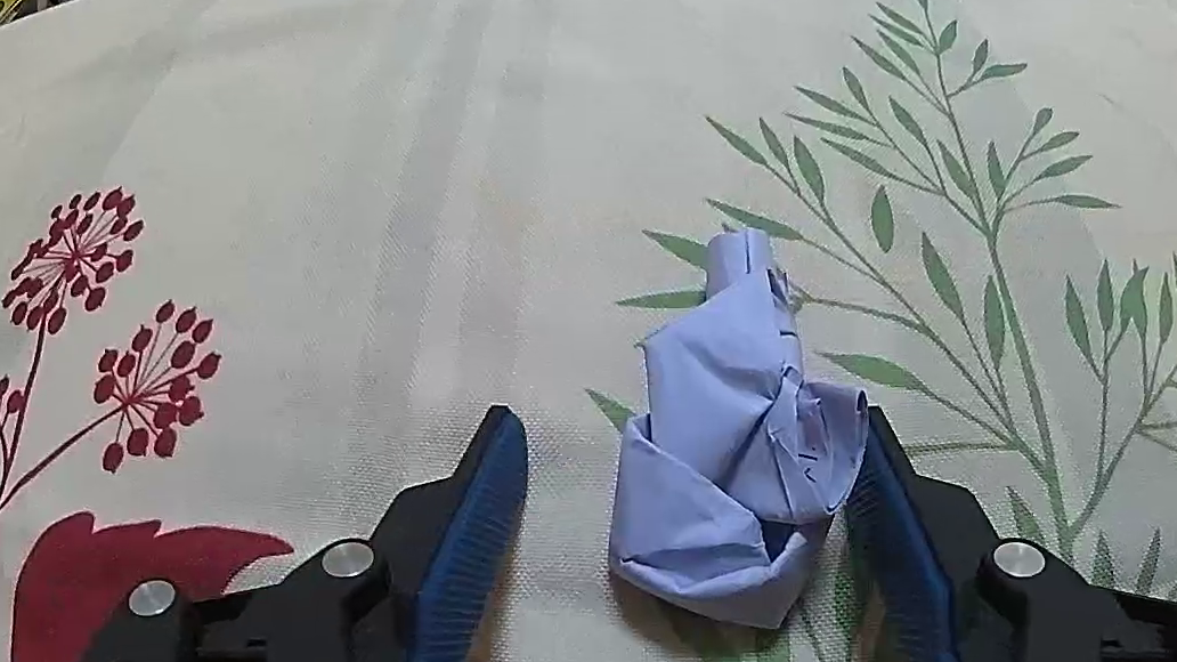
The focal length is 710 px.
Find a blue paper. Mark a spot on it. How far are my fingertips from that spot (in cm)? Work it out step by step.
Where the fingertips would meet: pixel (687, 434), depth ≈ 13.1 cm
Blue paper: pixel (739, 462), depth ≈ 10.2 cm
Ahead = object depth - fingertip depth = 10.2 - 13.1 = -2.9 cm
Right of the fingertips ≈ 0.8 cm
Down from the fingertips ≈ -0.3 cm
Total distance = √(ahead² + right² + down²) = √((-2.9)² + 0.8² + (-0.3)²) = 3.0 cm
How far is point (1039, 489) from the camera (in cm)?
11.7
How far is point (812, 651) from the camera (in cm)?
10.0
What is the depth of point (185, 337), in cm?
13.1
